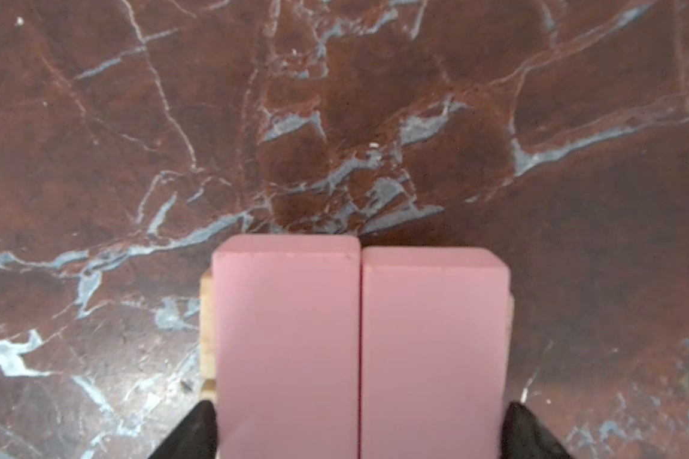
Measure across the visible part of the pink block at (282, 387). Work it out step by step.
Real span ≈ 2.9 cm
Edge pixels: (217, 387), (357, 389)
Apparent span = sqrt((357 - 217)^2 + (389 - 387)^2) = 140 px
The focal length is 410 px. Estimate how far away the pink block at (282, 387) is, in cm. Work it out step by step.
Distance from the camera = focal length * real span / apparent span = 410 * 2.9 / 140 = 8.5 cm
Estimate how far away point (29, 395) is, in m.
0.116
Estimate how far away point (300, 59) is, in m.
0.105
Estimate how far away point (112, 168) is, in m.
0.108
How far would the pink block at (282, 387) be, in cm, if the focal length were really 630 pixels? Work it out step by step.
Distance from the camera = focal length * real span / apparent span = 630 * 2.9 / 140 = 13.1 cm
